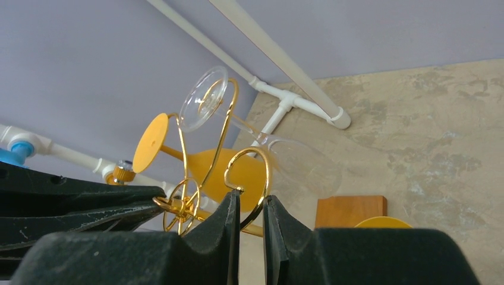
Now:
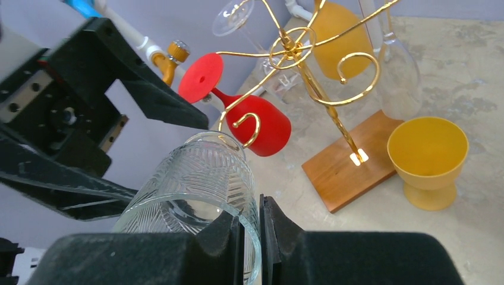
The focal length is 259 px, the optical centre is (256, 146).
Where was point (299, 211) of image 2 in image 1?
out of view
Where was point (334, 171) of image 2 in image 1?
hidden
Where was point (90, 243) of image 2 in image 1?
on the gripper
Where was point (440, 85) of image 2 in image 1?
[412, 144]
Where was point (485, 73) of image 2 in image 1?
[455, 124]
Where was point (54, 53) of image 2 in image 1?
moved
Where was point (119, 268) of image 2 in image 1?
on the gripper
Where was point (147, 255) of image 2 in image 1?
on the gripper
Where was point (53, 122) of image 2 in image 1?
out of view
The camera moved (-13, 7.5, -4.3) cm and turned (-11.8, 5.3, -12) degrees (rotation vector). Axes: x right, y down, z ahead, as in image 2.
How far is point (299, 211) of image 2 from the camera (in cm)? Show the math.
Match in image 1: out of view, so can't triangulate
Estimated depth ≈ 53.8 cm
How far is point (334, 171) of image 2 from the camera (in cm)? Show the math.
Match in image 1: hidden, so can't triangulate
Estimated depth ≈ 51.5 cm
